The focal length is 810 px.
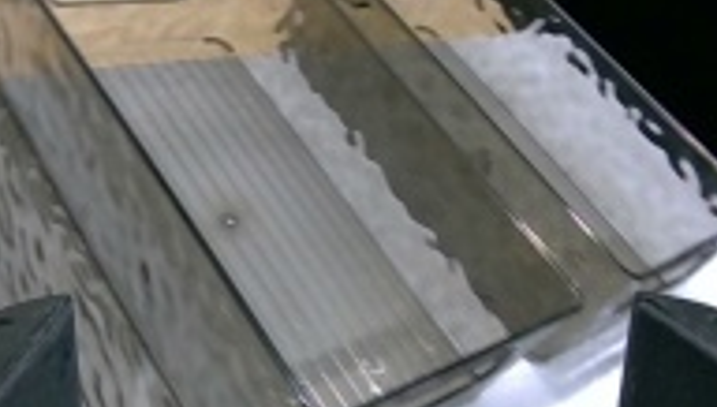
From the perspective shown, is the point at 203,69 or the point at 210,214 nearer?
the point at 210,214

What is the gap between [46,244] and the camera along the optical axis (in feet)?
0.895

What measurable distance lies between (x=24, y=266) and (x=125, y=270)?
39 millimetres

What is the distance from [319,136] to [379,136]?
0.045 meters

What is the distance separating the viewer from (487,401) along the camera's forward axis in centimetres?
38.9

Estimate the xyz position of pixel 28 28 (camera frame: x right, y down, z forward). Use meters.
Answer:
(-0.138, -0.073, 0.334)

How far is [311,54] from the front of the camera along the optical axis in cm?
44.0

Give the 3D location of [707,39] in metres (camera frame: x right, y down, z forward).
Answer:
(0.428, -0.200, 1.069)

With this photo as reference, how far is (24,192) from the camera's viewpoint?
0.279m

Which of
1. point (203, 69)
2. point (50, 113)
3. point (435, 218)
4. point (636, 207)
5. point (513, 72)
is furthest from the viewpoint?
point (513, 72)

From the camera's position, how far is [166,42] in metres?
0.454

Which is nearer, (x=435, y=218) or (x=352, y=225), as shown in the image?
(x=435, y=218)

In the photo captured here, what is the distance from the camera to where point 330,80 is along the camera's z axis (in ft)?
1.416

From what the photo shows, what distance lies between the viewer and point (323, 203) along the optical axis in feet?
1.403

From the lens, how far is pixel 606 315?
1.347ft

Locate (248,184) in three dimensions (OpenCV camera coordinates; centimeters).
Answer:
(-5.7, -0.9, 41.3)

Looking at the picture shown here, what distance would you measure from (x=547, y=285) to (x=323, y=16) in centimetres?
18.0

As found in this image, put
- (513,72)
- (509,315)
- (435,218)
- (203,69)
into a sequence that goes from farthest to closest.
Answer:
(513,72), (203,69), (435,218), (509,315)

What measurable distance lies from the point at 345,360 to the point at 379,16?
0.191 m

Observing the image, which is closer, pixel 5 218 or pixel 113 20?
pixel 5 218

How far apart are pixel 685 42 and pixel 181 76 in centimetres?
83.7

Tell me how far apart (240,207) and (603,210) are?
0.836 feet

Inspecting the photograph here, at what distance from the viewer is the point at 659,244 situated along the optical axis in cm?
51.6
